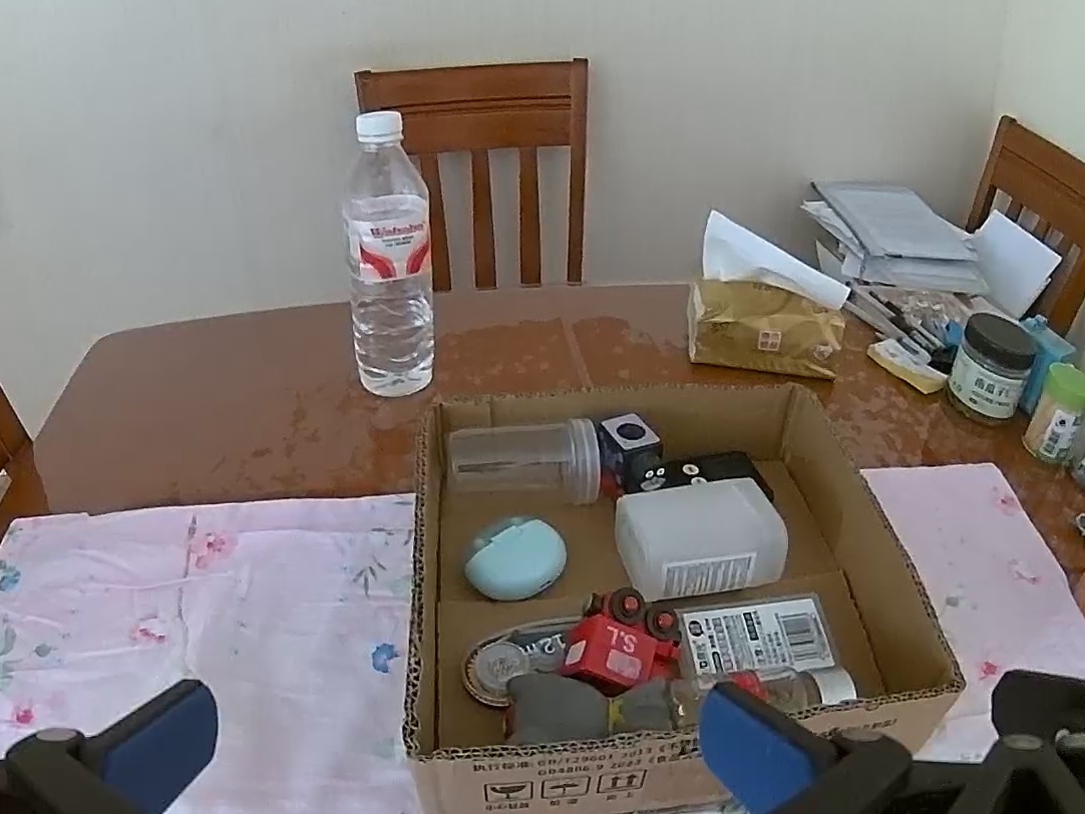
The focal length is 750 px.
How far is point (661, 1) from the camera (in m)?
1.034
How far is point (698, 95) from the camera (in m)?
1.153
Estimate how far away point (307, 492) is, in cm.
51.5
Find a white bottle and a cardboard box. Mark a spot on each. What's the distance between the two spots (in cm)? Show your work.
White bottle: at (386, 196), depth ~ 48.8 cm
Cardboard box: at (848, 558), depth ~ 39.8 cm
Offset across the image ~ 37.3 cm
Depth offset = 48.8 - 39.8 = 9.0 cm
Straight-line distance = sqrt(offset across the image**2 + depth offset**2) = sqrt(37.3**2 + 9.0**2) = 38.4 cm
